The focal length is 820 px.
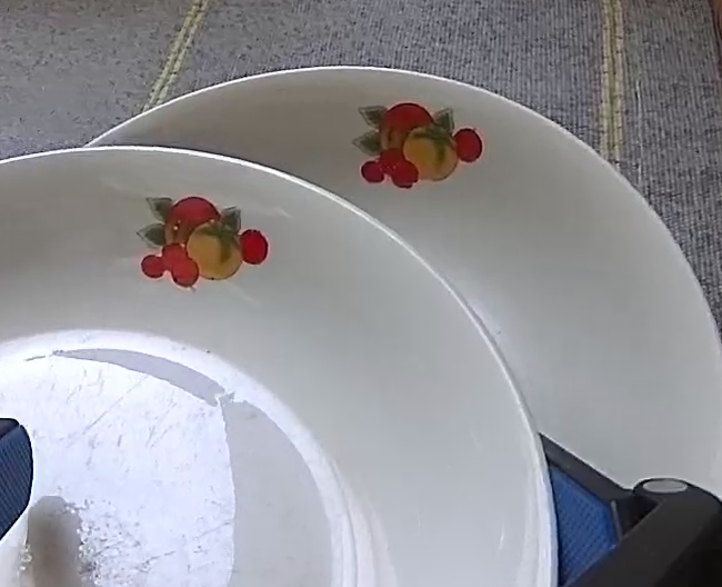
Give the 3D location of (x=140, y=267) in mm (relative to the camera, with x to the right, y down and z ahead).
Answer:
(-46, -5, 168)

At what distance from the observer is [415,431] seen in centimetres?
14.0

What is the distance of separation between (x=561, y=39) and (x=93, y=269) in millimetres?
154

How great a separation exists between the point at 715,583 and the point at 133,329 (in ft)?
0.412

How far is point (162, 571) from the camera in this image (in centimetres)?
14.7

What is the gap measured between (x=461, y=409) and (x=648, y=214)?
5.1cm

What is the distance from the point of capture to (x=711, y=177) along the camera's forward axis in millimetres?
203

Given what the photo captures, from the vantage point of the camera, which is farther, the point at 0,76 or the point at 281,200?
the point at 0,76

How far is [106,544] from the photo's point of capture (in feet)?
0.496

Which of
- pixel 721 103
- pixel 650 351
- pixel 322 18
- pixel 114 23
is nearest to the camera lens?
pixel 650 351

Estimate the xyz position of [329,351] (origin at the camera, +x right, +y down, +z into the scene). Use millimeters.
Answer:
(-6, 11, 155)

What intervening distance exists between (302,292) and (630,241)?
0.063m

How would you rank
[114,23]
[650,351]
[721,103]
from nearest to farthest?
[650,351]
[721,103]
[114,23]

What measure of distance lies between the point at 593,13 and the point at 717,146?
0.203 feet

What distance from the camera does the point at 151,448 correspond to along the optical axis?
6.31 inches

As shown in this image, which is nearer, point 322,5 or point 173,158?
point 173,158

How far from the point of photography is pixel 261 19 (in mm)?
272

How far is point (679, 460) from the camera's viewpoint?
12.9 centimetres

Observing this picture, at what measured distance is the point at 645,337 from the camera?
0.465 ft

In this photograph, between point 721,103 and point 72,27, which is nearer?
point 721,103

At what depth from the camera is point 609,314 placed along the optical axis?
149 millimetres

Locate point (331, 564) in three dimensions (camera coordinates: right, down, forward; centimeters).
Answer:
(-0.5, 4.9, 14.3)

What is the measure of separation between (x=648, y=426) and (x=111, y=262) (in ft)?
0.366
